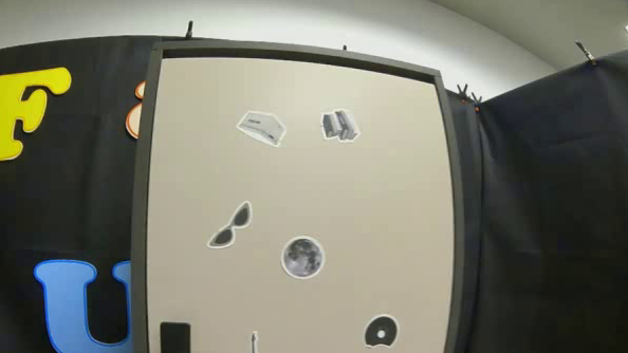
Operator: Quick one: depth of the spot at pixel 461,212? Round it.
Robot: The distance between the lens and the spot at pixel 461,212 is 40 centimetres.
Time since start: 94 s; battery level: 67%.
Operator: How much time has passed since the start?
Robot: 94 seconds have passed since the start.
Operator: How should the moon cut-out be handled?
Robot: Gently, by its edges, without bending it.
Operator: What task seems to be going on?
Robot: Cut-out pictures seem to be being arranged on a pale framed board.
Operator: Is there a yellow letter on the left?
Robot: Yes, a yellow F.
